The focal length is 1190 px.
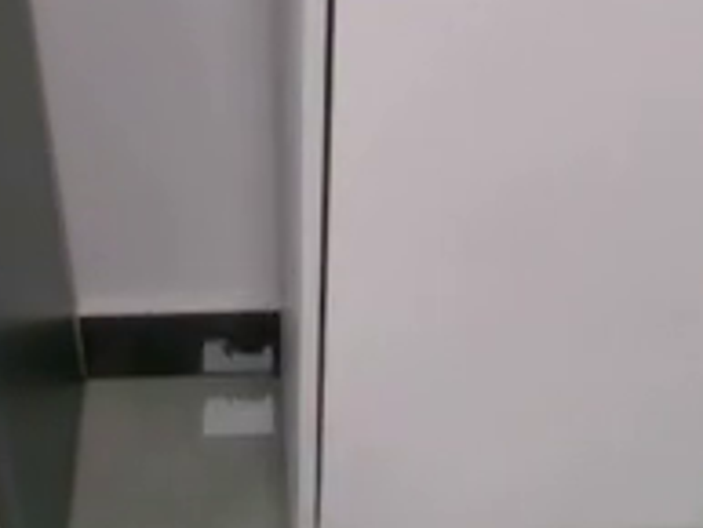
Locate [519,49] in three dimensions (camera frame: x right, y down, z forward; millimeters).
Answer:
(70, -91, 503)

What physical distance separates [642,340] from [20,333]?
0.356 meters

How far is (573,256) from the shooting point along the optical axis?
0.585m

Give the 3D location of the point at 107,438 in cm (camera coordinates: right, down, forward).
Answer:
(-18.3, 13.0, 89.9)

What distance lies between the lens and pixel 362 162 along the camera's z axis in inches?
21.18

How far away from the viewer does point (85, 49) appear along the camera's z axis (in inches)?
30.23

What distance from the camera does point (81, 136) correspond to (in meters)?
0.818

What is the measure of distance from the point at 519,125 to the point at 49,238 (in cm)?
39.2

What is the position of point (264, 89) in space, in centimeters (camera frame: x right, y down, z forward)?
(-5.9, -11.9, 79.9)

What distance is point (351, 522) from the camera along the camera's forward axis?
2.307 ft

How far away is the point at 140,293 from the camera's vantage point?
0.925m

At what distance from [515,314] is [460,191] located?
0.282 ft

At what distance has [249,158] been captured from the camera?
841 mm

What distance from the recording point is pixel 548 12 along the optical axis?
1.617 feet

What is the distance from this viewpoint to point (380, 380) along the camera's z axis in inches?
24.86

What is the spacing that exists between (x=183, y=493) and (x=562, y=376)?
1.130 feet
